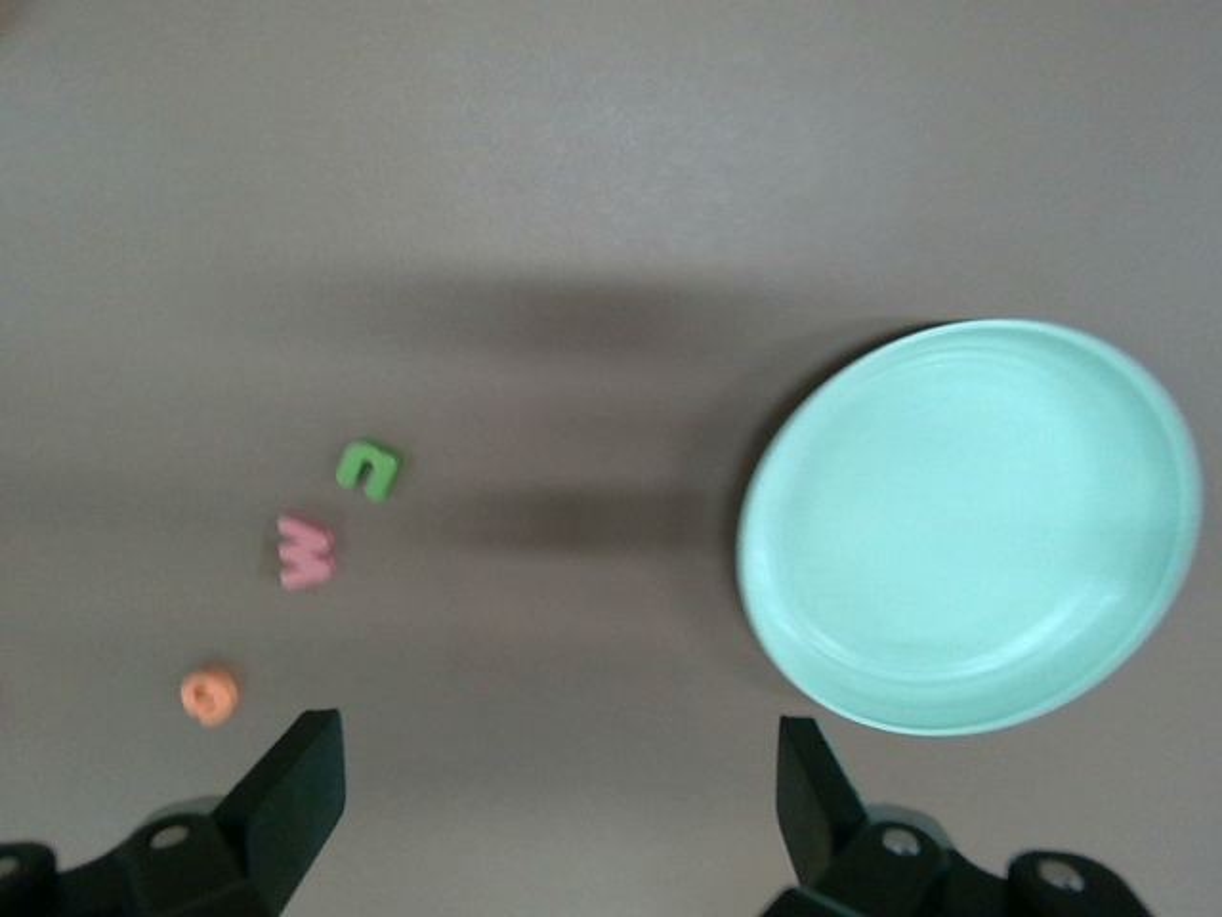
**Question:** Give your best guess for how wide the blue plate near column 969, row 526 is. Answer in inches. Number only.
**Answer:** 7.8

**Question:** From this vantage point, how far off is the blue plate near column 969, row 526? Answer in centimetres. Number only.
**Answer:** 34.2

